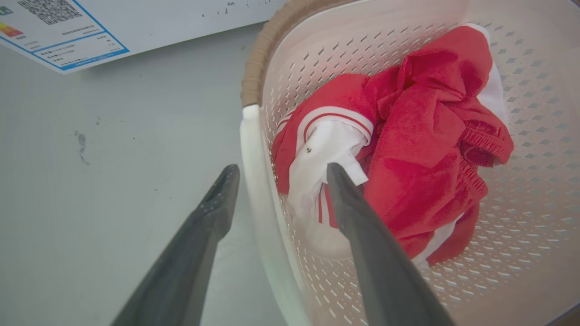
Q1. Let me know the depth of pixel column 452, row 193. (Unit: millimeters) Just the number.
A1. 210

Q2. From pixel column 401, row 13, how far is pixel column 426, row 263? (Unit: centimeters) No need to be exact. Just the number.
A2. 25

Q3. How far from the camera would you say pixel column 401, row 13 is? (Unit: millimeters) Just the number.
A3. 185

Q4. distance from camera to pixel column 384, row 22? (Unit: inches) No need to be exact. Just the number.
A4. 7

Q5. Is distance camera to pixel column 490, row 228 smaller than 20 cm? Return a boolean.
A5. False

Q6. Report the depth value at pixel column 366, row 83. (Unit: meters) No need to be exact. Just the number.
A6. 0.24

